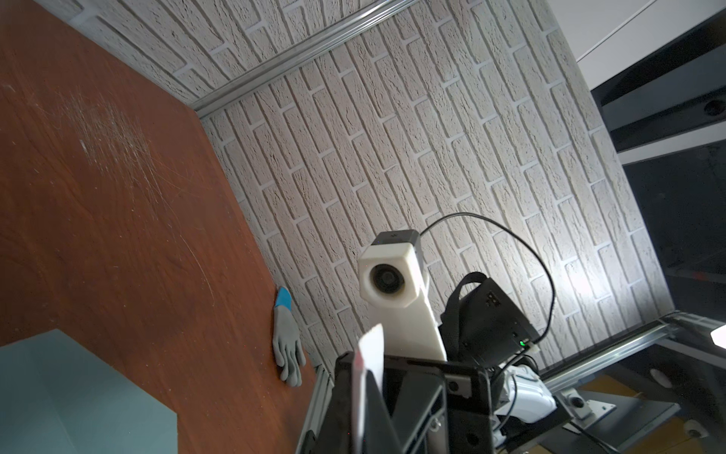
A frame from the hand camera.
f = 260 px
With a depth crop keeping only points closer than some threshold, which of the letter or the envelope could be kept while the other is removed?
A. the letter
B. the envelope
A
Scanning sideways across the image, starting from which edge, left or right, would the envelope turn up sooner?
A. left
B. right
A
For a person standing opposite the camera and facing it, which side of the letter is the envelope on from their point of view, left or right?
A. right
B. left
A
